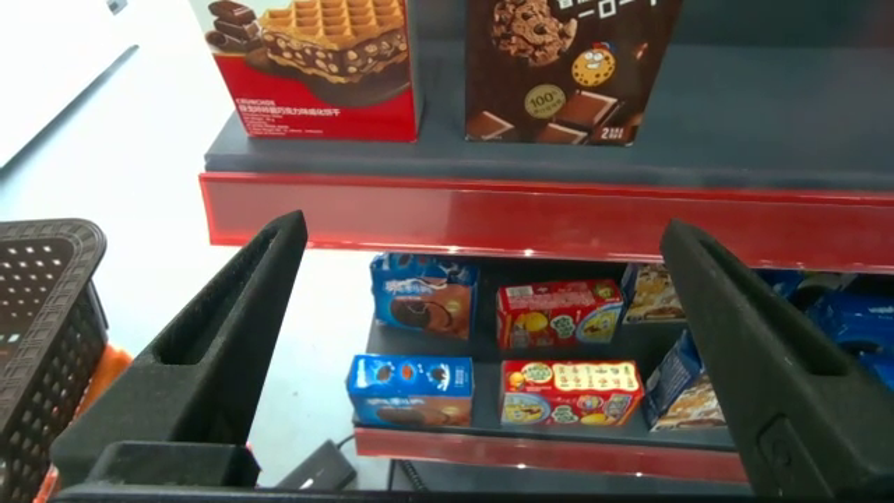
(1) Report the longest visible dimension of the orange box @ (556,391). Report lengths in cm.
Solution: about 15.3 centimetres
(2) I want to know how far the orange box @ (556,391) is from the camera. Report lengths in cm.
Solution: about 49.8 centimetres
(3) What's the spatial distance between the orange box @ (556,391) and the dark basket @ (50,249)? Report lengths in cm.
Solution: about 45.7 centimetres
